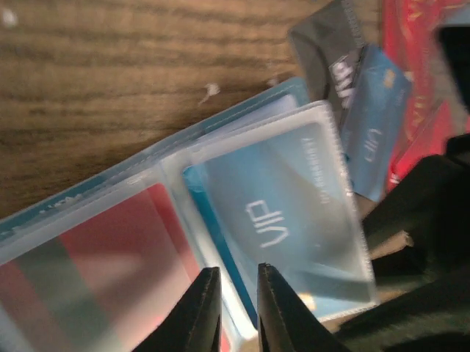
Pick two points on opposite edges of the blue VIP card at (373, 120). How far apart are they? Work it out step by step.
Physical span: about 8.6 cm
Edge pixels: (353, 188), (391, 61)
Span in the image = sqrt((391 - 353)^2 + (188 - 61)^2) = 133 px
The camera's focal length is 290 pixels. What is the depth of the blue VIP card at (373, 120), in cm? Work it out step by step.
Distance = focal length * physical span / span in the image = 290 * 8.6 / 133 = 18.8 cm
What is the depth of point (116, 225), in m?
0.091
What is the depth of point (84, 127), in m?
0.098
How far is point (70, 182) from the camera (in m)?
0.098
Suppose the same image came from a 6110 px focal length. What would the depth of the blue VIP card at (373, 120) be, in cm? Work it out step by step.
Distance = focal length * physical span / span in the image = 6110 * 8.6 / 133 = 395.1 cm
